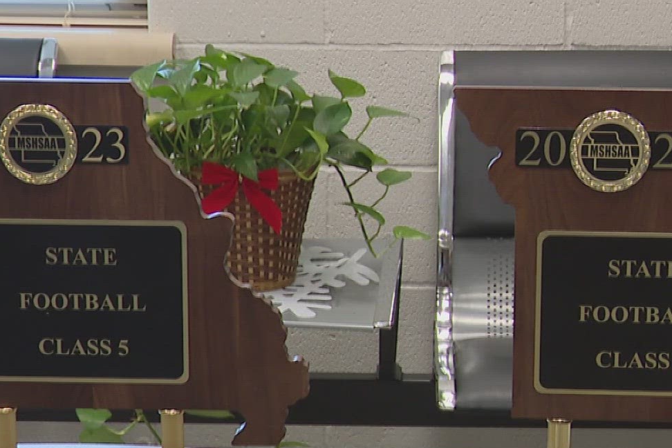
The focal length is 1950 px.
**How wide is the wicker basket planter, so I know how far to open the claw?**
Approx. 0.15 meters.

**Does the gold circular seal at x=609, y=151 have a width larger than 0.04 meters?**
Yes.

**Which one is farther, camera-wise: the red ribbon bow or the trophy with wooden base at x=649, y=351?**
The red ribbon bow.

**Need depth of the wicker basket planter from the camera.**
Approx. 2.53 meters.

